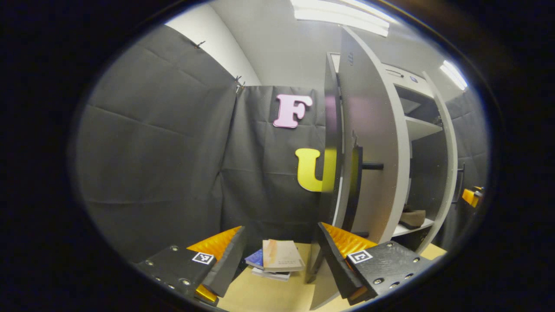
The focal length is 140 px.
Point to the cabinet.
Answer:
(427, 130)

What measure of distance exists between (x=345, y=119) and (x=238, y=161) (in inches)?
31.09

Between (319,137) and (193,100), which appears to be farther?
(319,137)

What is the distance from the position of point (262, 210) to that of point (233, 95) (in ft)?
3.544

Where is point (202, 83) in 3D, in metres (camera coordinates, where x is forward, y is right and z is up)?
(0.691, -0.494, 0.555)

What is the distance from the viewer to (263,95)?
3.585 feet

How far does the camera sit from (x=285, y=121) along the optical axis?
105.1cm

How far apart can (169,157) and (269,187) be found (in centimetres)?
68.3

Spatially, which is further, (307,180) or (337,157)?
(307,180)

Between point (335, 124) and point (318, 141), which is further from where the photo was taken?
point (318, 141)

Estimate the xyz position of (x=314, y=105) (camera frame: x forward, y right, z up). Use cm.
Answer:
(107.5, 31.2, 50.8)

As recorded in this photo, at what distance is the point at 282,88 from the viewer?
3.647ft

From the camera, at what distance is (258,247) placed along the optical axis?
0.875m

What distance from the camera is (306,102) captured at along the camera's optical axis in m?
1.069

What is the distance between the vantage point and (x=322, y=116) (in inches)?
41.65

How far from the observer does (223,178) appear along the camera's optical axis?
93.7 cm

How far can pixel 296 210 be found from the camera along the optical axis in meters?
0.936

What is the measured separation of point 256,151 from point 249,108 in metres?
0.412
